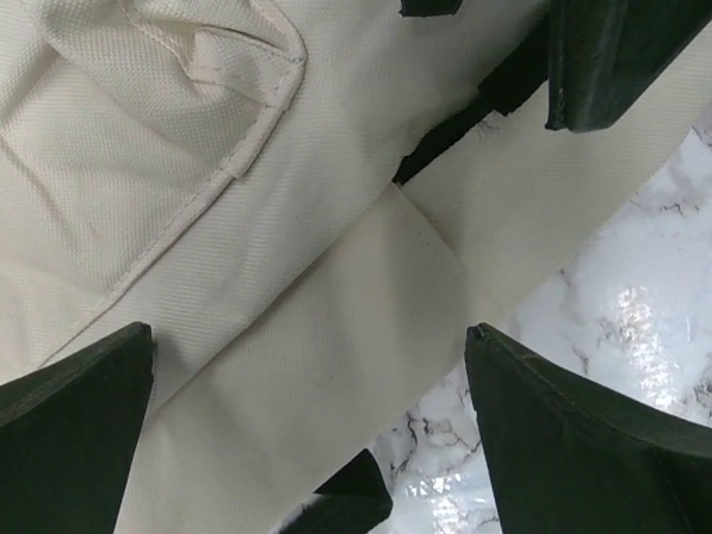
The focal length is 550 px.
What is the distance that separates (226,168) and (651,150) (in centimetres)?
12.0

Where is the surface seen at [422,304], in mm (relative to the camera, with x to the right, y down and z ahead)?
(18, 11, 154)

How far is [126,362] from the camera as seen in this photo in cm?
12.7

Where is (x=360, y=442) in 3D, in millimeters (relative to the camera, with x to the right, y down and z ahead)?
(1, 52, 163)

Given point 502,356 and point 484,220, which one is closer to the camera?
point 502,356

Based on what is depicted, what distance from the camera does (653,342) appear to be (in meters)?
0.229

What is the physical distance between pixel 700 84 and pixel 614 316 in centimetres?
10.6

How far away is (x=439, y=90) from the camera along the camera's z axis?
138 millimetres

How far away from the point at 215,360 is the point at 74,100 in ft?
0.253

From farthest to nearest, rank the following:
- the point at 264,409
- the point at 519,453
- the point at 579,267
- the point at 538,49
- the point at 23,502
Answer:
the point at 579,267, the point at 264,409, the point at 538,49, the point at 519,453, the point at 23,502

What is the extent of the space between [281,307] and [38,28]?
87 millimetres

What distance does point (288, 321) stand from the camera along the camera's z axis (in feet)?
0.486

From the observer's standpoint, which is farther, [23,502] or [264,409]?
[264,409]

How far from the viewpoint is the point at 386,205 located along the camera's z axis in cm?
14.3

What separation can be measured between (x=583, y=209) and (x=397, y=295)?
61 mm

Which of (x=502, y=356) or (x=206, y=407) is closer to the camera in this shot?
(x=502, y=356)

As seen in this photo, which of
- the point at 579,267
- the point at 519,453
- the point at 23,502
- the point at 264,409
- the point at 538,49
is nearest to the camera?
the point at 23,502

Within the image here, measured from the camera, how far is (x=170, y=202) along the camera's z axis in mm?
146

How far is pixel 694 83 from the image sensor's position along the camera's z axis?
15.3 cm

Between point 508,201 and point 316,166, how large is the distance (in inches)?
2.14

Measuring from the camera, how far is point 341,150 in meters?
0.139

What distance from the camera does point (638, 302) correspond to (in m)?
0.230

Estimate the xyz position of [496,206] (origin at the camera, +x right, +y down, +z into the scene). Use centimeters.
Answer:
(3.9, -1.7, 15.3)
